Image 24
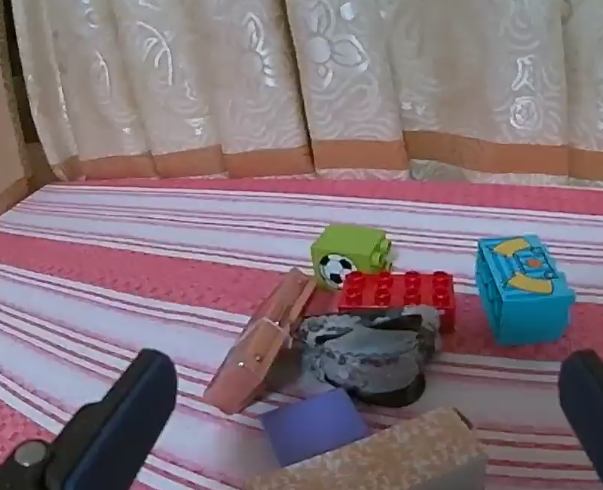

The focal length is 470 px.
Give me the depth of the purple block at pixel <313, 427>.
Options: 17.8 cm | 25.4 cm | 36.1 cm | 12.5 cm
17.8 cm
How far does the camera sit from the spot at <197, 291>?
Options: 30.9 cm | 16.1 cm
30.9 cm
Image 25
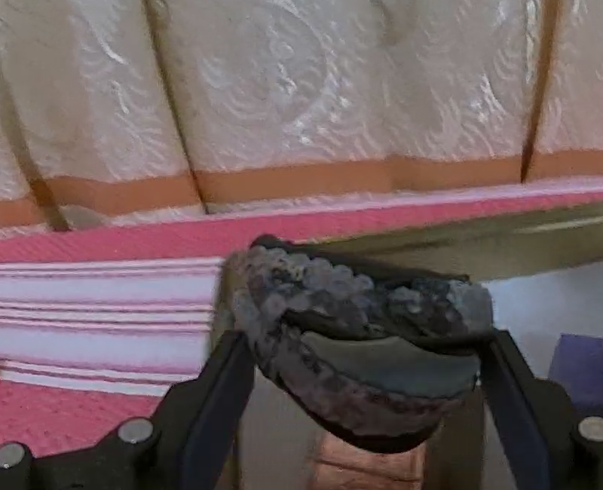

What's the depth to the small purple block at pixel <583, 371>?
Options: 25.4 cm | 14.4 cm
14.4 cm
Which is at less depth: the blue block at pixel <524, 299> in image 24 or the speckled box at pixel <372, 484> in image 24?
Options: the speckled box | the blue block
the speckled box
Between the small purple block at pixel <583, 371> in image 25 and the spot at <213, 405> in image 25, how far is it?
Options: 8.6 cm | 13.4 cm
13.4 cm
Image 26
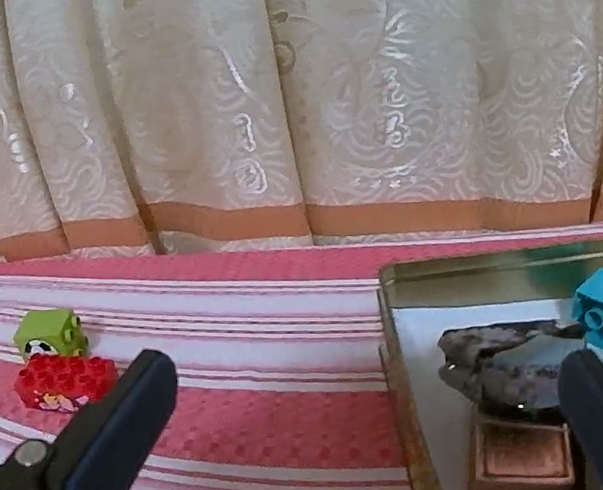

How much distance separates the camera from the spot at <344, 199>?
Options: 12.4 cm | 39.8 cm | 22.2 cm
39.8 cm
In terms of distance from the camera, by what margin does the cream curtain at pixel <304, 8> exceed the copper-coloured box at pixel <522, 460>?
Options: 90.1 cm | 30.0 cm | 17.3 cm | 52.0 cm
17.3 cm
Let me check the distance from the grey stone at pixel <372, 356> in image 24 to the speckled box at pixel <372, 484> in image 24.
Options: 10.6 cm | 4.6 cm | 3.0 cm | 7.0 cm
7.0 cm
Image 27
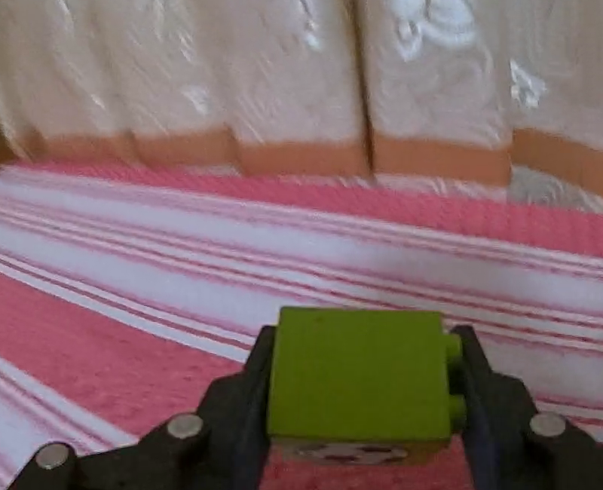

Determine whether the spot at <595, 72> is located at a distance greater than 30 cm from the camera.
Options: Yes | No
No
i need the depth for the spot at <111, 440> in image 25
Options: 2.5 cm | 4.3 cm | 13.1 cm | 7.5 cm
7.5 cm
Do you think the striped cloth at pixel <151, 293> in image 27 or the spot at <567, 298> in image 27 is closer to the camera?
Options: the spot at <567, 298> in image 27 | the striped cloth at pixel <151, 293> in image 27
the spot at <567, 298> in image 27
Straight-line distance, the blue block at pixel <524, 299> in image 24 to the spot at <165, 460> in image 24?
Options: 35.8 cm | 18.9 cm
18.9 cm
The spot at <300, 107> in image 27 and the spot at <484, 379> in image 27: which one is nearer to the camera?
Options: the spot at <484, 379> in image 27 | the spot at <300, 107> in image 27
the spot at <484, 379> in image 27
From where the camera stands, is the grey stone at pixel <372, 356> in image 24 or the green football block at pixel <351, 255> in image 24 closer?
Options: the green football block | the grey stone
the grey stone
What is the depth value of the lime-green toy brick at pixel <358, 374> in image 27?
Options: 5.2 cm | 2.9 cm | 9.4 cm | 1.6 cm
9.4 cm
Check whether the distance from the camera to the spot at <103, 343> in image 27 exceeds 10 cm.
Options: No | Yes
Yes
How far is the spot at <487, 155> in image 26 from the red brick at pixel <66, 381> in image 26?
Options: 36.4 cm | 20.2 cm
36.4 cm
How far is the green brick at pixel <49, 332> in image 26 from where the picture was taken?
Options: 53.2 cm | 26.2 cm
26.2 cm
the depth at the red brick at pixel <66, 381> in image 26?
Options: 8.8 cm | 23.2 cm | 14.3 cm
23.2 cm
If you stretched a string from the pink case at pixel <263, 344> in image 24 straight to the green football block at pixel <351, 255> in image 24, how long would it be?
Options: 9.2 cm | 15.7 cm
9.2 cm
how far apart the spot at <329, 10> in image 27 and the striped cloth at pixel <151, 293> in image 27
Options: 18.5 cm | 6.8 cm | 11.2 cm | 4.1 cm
18.5 cm
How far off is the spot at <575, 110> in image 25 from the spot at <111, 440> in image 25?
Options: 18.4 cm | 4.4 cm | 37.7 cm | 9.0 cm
37.7 cm
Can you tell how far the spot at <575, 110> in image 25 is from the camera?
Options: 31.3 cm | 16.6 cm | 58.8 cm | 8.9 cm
31.3 cm
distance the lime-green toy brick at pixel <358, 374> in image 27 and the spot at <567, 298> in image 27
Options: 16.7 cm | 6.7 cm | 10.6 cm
16.7 cm
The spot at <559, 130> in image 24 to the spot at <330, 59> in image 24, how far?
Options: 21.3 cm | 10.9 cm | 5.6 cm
21.3 cm
